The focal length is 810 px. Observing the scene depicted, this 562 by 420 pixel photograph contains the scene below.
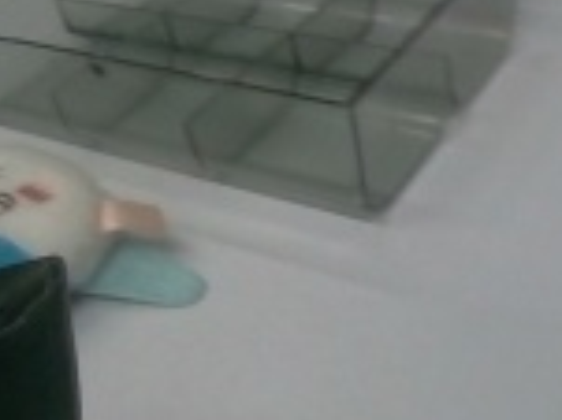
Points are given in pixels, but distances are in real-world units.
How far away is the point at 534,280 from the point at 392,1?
6.31 inches

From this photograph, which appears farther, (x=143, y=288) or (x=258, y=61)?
(x=258, y=61)

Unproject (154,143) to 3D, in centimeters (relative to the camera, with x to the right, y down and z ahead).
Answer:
(-4.1, -2.2, 27.6)

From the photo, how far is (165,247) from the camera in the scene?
25.3 cm

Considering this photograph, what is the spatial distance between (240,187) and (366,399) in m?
0.097

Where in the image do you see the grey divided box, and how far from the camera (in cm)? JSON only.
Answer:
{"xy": [232, 39], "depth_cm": 34.0}

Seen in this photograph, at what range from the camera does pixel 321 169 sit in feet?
0.777

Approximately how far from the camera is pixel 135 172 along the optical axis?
28.8 cm

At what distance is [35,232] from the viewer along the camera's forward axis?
224 mm

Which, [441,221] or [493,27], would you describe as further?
[493,27]

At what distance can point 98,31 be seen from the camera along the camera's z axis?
0.348 meters

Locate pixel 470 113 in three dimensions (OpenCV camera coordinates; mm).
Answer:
(67, -34, 280)

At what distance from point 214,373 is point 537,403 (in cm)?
8.2

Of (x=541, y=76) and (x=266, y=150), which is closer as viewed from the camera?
(x=266, y=150)

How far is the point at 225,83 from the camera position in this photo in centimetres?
23.2

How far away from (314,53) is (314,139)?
0.253ft

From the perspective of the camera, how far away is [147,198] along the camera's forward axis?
275 millimetres

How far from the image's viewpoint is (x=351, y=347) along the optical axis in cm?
20.7
